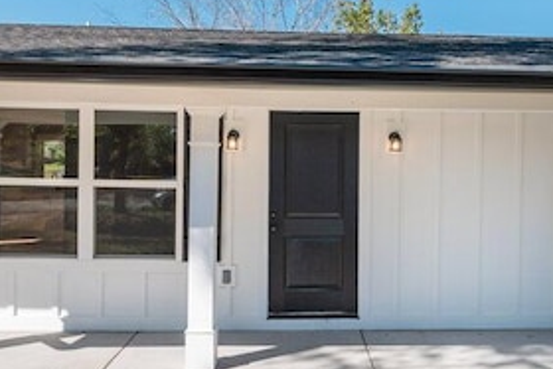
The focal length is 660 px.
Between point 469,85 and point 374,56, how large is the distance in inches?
42.7

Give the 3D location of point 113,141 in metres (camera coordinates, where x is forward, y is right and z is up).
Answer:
(6.69, -1.67, 0.43)

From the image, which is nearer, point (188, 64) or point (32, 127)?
point (188, 64)

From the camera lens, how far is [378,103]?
528 cm

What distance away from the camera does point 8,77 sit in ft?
15.1

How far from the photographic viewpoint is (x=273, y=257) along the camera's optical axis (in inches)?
265

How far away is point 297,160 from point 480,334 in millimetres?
2559

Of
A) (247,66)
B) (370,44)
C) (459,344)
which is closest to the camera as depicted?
(247,66)

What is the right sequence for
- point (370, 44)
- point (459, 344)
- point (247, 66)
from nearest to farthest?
point (247, 66)
point (459, 344)
point (370, 44)

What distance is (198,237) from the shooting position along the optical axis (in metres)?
5.11

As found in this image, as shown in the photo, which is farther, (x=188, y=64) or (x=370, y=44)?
(x=370, y=44)

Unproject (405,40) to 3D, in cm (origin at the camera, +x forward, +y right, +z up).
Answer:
(802, 153, 169)

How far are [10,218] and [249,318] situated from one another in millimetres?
2646

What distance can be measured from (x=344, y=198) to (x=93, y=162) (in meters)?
2.59

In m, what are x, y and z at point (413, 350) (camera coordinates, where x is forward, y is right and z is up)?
(5.98, 1.26, -1.53)

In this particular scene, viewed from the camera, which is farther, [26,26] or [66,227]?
[26,26]

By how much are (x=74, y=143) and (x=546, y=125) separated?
4.86m

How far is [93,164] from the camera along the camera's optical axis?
21.7 ft

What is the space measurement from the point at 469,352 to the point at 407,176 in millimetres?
1910

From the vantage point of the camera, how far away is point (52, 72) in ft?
15.1

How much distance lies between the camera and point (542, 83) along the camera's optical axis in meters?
4.90

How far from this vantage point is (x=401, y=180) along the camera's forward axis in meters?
6.88

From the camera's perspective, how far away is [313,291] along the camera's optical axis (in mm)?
6762
